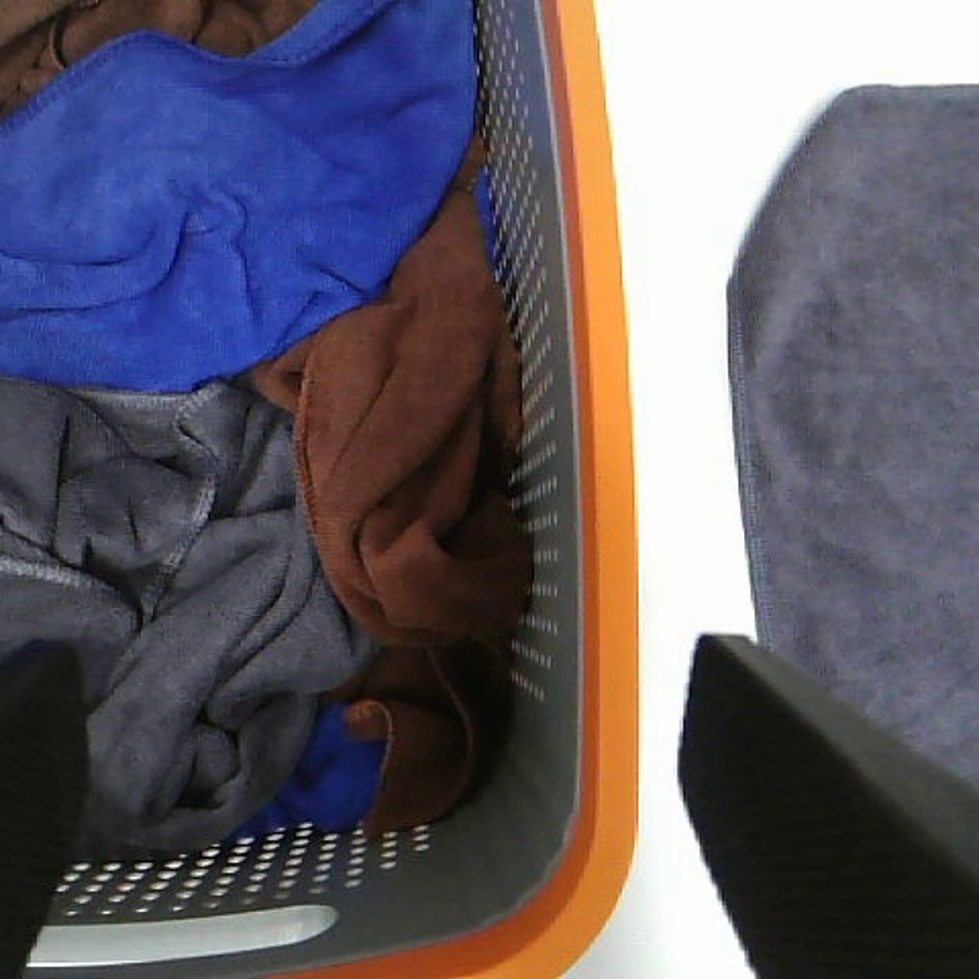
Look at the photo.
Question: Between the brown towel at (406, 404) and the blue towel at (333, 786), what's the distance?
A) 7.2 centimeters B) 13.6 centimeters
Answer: B) 13.6 centimeters

